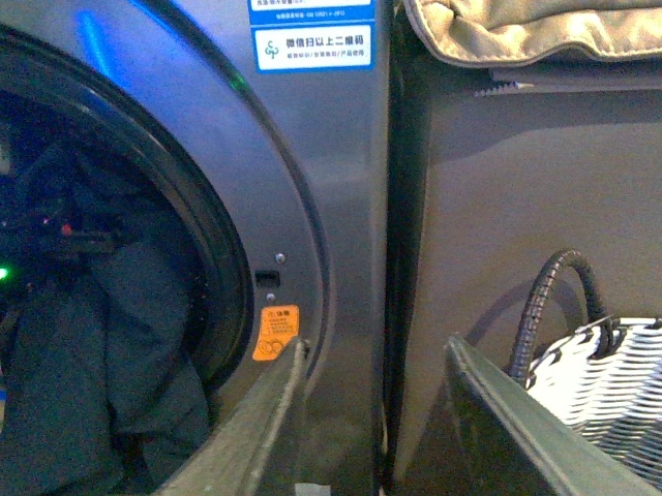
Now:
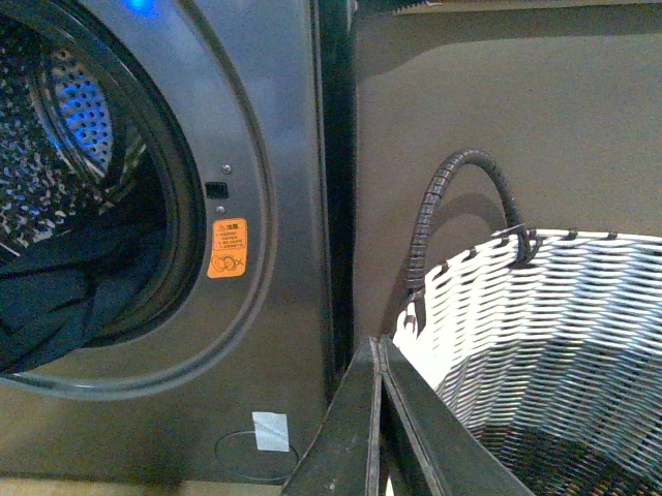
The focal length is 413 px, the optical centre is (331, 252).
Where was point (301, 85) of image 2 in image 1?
[370, 177]
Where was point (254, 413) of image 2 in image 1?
[298, 485]
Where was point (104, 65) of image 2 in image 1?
[149, 154]
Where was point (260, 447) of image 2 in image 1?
out of view
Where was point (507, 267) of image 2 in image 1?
[585, 358]
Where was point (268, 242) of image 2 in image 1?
[322, 329]
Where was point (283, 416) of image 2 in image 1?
[327, 488]
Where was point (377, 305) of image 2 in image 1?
[431, 382]
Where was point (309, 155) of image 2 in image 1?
[373, 246]
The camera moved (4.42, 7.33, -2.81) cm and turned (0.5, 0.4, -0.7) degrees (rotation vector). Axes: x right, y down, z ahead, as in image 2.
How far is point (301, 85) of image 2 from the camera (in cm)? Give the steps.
Match in image 1: (370, 177)
Lens distortion: small
With the camera's turn undone = (370, 177) rotated by (-0.5, -0.4, 0.7) degrees = (368, 181)
Disparity in y = 181 - 85 = 96 px
Pixels from centre = 181 - 252 = -71 px
Depth = (focal length × move down - pixels from centre × move ahead) / disparity = (413 × 7.33 - (-71) × (-2.81)) / 96 = (3027.29 - 199.51) / 96 = 2827.78 / 96 = 29.5 cm
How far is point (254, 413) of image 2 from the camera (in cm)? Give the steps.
Match in image 1: (298, 485)
Lens distortion: small
With the camera's turn undone = (298, 485) rotated by (-0.5, -0.4, 0.7) degrees = (292, 489)
Disparity in y = 489 - 413 = 76 px
Pixels from centre = 489 - 252 = 237 px
Depth = (focal length × move down - pixels from centre × move ahead) / disparity = (413 × 7.33 - 237 × (-2.81)) / 76 = (3027.29 - (-665.97)) / 76 = 3693.26 / 76 = 48.6 cm
